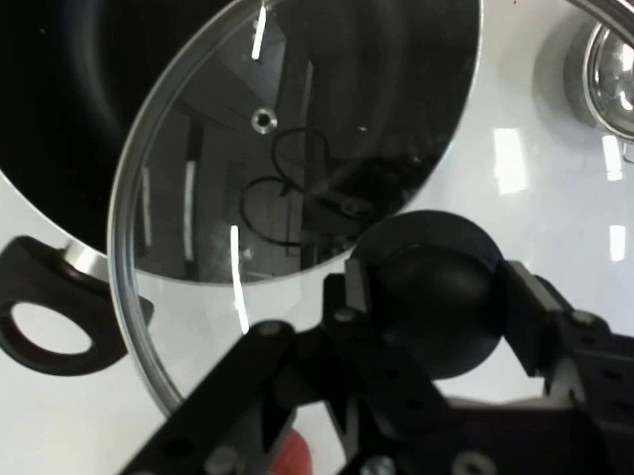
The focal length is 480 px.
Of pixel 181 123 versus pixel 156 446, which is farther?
pixel 181 123

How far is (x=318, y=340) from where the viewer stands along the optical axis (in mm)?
124

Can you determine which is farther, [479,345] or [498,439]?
[479,345]

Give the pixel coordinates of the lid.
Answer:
[422, 179]

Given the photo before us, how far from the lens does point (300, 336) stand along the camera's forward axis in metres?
0.124

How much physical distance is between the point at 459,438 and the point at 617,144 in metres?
0.352

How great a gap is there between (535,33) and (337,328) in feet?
1.002

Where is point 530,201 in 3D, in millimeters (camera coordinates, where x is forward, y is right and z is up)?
(359, 162, 27)

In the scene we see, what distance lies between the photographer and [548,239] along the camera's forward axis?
365 millimetres

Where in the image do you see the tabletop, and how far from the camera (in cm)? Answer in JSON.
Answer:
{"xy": [17, 416], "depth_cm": 40.3}

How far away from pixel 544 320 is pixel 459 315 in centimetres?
2.7

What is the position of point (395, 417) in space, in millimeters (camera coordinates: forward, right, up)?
(85, 14, -32)

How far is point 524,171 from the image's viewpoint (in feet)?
1.160

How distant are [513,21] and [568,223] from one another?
6.06 inches

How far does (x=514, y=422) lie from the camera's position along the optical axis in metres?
0.091

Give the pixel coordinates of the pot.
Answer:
(17, 105)

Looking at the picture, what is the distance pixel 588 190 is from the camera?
35.6cm

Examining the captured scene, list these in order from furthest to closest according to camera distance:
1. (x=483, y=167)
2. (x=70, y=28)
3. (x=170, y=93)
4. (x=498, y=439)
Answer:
(x=483, y=167)
(x=70, y=28)
(x=170, y=93)
(x=498, y=439)

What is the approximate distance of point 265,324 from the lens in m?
0.120

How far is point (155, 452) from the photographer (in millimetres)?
84
